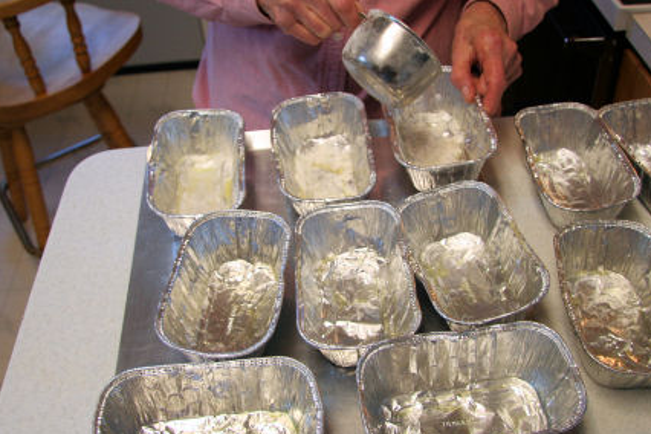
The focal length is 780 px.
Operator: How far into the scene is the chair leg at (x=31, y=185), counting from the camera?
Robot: ~5.3 ft.
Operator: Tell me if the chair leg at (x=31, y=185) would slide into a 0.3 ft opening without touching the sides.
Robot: Yes.
